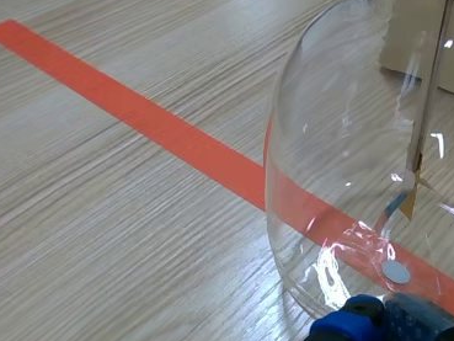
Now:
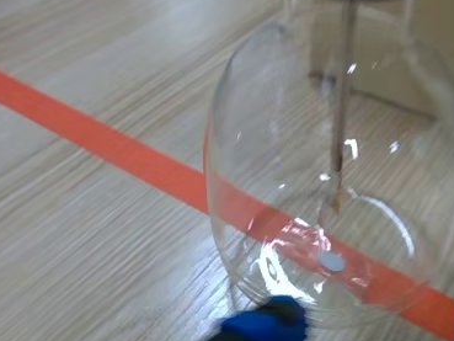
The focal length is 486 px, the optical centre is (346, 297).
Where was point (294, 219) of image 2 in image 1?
[358, 222]
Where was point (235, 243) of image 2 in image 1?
[291, 244]
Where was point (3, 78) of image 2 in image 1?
[71, 59]
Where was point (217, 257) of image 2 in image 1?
[270, 259]
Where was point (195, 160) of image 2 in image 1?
[255, 152]
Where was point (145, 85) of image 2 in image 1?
[210, 70]
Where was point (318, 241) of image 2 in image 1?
[382, 249]
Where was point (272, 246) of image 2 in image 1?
[331, 251]
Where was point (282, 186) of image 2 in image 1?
[347, 185]
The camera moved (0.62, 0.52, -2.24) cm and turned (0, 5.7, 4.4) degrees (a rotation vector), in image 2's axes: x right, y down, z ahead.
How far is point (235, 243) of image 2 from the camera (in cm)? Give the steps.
Match in image 1: (291, 244)
Lens distortion: small
Corrected for the turn = (291, 244) rotated by (0, -5.7, -4.4) degrees = (237, 249)
Disparity in y = 249 - 243 = 6 px, too small to triangulate
Depth ≈ 21.3 cm
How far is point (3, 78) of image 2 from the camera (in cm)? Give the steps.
Match in image 1: (71, 59)
Lens distortion: too large to triangulate
Depth ≈ 27.0 cm
